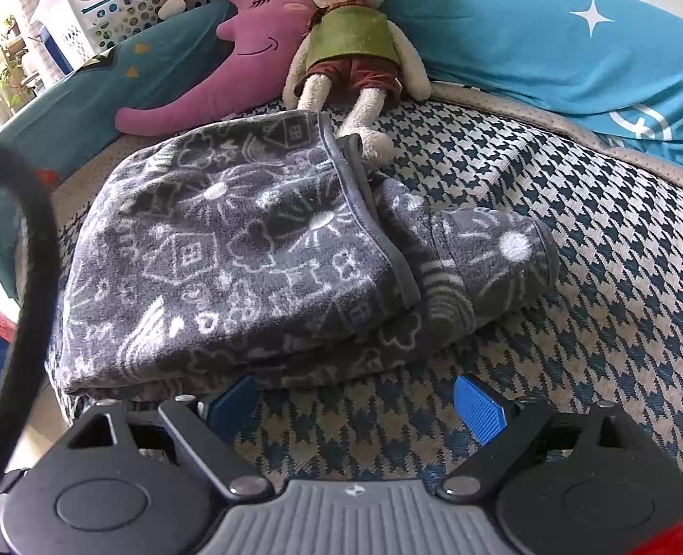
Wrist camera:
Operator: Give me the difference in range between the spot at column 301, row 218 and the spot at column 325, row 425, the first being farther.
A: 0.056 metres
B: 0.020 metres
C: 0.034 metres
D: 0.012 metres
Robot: C
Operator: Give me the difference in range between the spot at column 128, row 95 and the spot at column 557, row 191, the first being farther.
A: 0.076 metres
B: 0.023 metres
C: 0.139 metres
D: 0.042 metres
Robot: C
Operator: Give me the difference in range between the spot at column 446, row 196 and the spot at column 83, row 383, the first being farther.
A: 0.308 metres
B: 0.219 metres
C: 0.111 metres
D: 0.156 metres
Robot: C
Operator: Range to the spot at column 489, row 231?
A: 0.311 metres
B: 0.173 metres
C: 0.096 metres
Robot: B
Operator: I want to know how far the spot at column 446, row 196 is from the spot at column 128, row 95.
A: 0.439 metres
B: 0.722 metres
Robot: A
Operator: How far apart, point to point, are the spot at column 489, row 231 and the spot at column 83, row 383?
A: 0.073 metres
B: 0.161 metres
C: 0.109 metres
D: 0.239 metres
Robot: D
